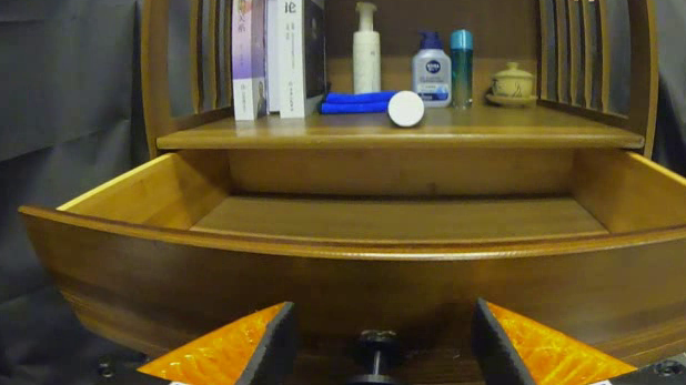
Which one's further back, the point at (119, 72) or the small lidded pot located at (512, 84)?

point at (119, 72)

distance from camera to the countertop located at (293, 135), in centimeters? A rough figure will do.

35

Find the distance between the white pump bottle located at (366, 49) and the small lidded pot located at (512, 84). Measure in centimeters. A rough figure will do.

24

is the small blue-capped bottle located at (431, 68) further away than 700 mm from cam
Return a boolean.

False

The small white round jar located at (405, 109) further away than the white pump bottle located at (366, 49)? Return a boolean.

False

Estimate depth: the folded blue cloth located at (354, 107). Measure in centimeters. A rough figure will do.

49

